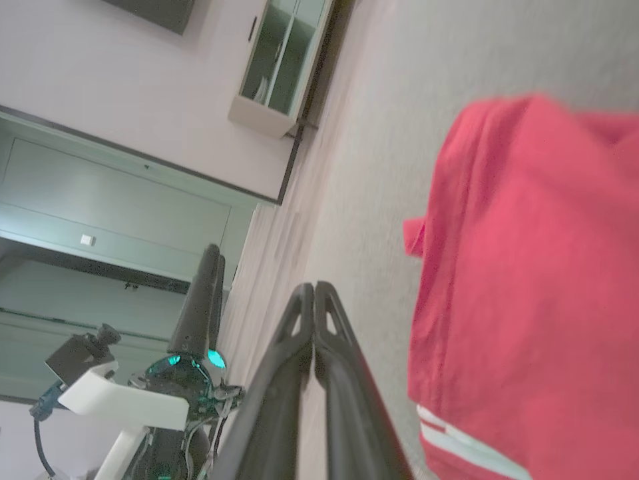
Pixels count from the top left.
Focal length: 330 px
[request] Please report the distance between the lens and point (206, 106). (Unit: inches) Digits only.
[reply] 82.7
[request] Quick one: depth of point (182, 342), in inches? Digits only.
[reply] 10.4
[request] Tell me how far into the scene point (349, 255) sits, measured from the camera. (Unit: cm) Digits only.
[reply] 36.3
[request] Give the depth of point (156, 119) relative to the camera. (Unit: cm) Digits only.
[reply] 202.9
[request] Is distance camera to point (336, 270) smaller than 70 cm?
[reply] yes
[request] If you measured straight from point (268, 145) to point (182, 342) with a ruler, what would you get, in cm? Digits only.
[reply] 211.6
